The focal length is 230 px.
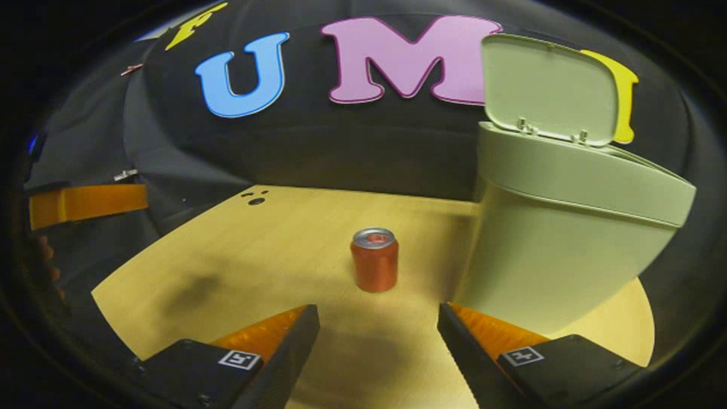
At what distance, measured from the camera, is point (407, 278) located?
0.348 m

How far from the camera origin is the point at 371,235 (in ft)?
0.960

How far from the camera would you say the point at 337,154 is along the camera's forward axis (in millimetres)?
599

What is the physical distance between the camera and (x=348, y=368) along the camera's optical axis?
7.88 inches

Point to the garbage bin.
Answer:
(548, 261)

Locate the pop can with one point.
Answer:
(374, 260)

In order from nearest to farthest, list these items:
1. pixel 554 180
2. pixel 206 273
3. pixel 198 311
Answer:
pixel 554 180
pixel 198 311
pixel 206 273

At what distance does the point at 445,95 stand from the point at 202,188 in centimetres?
83.3

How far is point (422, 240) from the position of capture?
449mm

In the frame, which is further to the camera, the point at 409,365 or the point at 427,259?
the point at 427,259

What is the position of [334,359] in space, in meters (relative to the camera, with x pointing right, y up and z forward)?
(-0.039, -0.210, 0.214)

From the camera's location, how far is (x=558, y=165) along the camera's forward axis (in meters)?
0.093

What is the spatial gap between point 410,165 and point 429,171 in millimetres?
50

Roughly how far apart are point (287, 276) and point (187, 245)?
38.9 cm

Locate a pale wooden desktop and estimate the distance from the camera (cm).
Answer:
[253,247], 44.7 cm

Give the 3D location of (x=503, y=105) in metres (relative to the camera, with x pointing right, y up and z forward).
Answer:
(0.166, 0.147, 0.210)

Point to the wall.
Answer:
(344, 148)

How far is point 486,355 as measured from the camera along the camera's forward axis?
6.5 cm

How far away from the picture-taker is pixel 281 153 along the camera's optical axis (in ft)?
2.112

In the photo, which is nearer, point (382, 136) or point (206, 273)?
point (206, 273)

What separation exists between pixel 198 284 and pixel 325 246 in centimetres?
29.5
